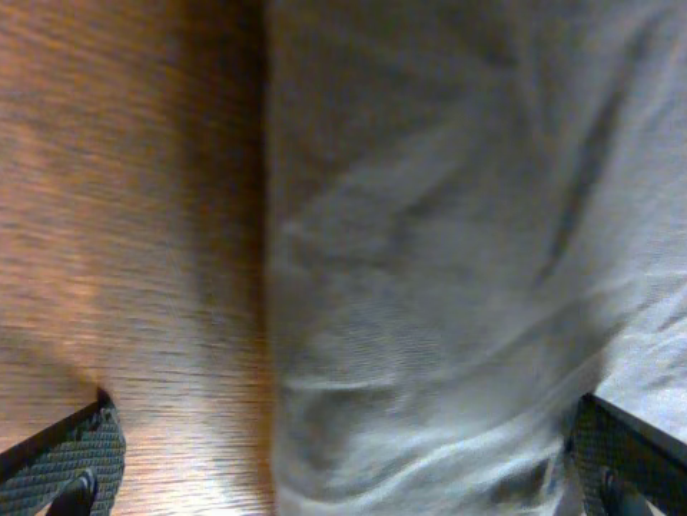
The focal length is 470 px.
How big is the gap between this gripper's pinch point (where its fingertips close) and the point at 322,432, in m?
0.025

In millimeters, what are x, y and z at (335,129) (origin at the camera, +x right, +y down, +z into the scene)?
(-1, -22, 81)

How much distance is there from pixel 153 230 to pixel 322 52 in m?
0.043

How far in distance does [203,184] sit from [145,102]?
0.016m

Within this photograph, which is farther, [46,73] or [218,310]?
[218,310]

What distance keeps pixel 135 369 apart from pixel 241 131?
55 millimetres

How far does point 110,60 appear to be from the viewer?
0.225 ft

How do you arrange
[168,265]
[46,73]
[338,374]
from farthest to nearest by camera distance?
[338,374], [168,265], [46,73]

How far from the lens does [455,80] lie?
8.2 cm

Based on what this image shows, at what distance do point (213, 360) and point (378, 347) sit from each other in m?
0.037

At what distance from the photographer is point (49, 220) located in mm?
77

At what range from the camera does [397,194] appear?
8.9 cm

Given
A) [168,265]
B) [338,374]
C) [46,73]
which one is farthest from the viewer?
[338,374]

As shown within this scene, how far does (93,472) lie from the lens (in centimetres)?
8.6

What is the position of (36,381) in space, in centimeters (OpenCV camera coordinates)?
(-6.0, 2.4, 9.1)

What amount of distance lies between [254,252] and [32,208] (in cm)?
3.8

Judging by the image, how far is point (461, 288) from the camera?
10.5 cm

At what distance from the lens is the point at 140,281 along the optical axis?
0.291 ft

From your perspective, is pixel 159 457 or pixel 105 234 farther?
pixel 159 457

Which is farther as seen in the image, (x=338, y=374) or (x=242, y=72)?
(x=338, y=374)

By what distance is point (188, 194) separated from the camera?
83 mm

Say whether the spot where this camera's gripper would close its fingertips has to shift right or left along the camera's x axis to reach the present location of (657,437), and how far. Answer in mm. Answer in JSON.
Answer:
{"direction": "right", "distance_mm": 50}

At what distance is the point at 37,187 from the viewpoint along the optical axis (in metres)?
0.074

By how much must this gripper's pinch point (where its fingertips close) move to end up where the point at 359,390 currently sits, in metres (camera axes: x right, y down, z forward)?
(0.003, -0.002, 0.017)

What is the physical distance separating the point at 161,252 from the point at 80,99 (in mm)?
29

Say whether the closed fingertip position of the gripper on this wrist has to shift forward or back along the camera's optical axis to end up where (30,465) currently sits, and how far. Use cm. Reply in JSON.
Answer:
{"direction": "back", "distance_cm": 2.5}

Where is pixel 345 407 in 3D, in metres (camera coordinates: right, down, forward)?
(0.001, 0.037, 0.114)
